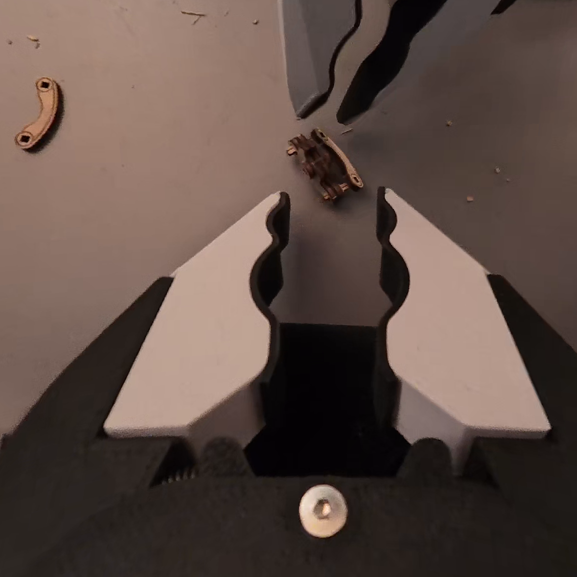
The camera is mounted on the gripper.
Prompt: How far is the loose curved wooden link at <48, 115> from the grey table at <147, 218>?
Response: 0.056 m

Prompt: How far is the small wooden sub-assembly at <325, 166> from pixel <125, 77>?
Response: 0.092 m

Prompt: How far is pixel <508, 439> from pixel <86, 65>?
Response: 0.197 m

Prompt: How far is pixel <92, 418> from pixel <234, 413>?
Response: 0.022 m

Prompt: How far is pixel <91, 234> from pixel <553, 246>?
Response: 0.191 m

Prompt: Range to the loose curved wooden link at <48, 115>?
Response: 0.164 m

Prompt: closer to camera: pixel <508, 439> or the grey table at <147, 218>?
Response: pixel <508, 439>

